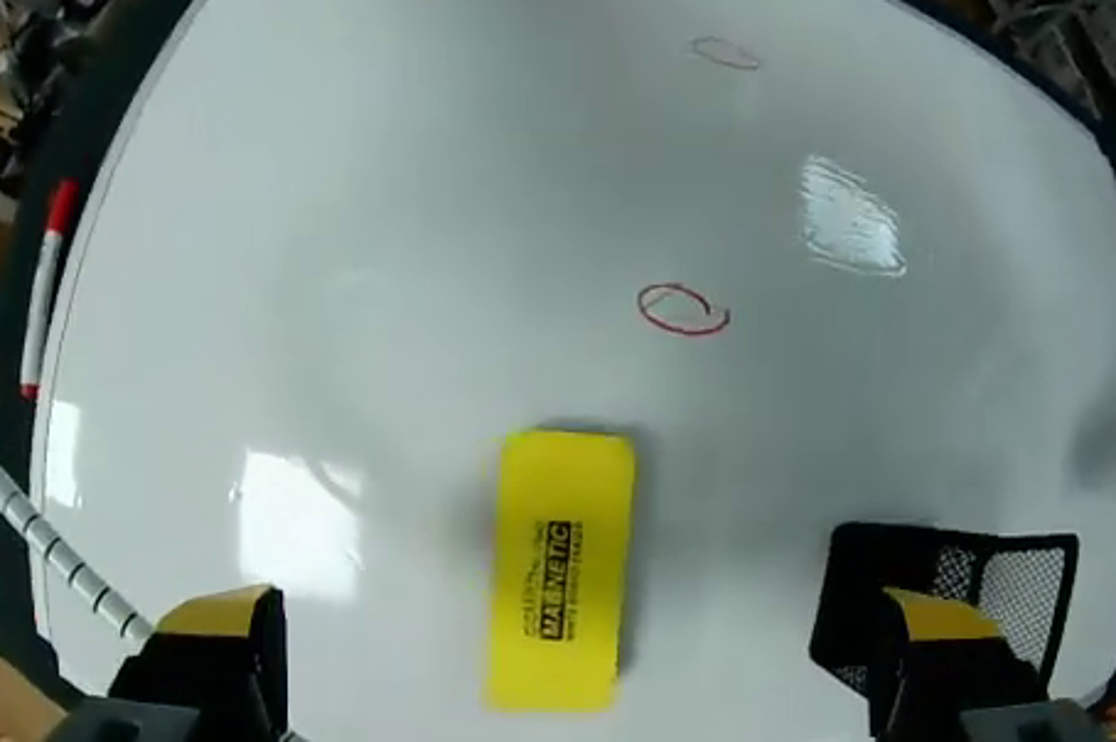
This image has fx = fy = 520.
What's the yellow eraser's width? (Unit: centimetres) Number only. 4.6
